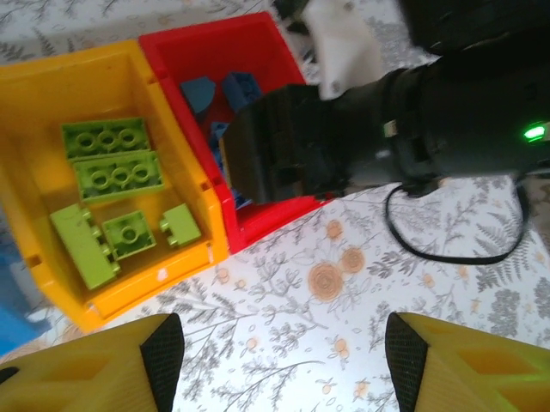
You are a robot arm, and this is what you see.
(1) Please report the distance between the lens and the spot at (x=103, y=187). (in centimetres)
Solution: 26.7
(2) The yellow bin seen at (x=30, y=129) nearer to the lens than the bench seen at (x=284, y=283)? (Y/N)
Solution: Y
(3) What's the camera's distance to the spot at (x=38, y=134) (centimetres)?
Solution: 27.2
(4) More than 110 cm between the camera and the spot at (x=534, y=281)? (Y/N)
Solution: N
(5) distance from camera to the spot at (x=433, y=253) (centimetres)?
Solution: 40.7
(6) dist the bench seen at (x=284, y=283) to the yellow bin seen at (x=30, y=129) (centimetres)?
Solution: 25.4
